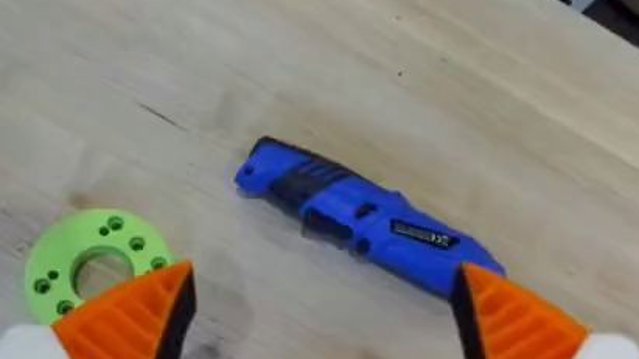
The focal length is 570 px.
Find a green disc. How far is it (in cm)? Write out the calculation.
Position in the image: (100, 232)
Edge pixels: (24, 287), (150, 223)
Size in the image = √((150 − 24)² + (287 − 223)²) = 141 px
Physical size ≈ 8.3 cm
Depth = focal length × physical size ÷ size in the image = 570 × 8.3 ÷ 141 = 33.6 cm
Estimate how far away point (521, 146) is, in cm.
49.1
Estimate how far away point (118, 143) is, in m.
0.401
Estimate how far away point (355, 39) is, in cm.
48.0
